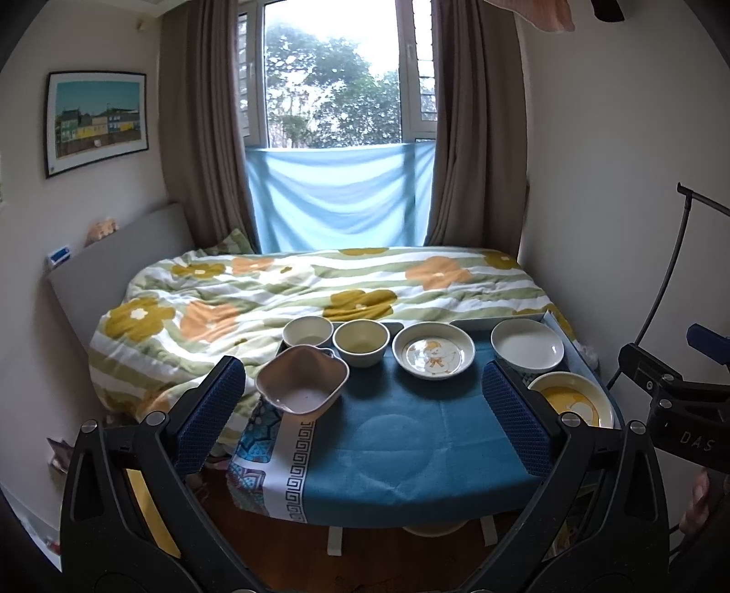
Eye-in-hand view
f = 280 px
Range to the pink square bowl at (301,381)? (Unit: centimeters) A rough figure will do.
The camera sees the pink square bowl at (301,381) at a depth of 53 cm.
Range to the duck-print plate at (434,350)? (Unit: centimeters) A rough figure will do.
The camera sees the duck-print plate at (434,350) at a depth of 59 cm.
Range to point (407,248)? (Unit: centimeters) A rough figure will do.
The camera sees point (407,248) at a depth of 150 cm.
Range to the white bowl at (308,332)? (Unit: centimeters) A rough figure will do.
The camera sees the white bowl at (308,332) at a depth of 64 cm.
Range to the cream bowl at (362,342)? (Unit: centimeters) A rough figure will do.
The camera sees the cream bowl at (362,342) at a depth of 61 cm.
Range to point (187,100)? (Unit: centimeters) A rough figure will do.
The camera sees point (187,100) at a depth of 121 cm.
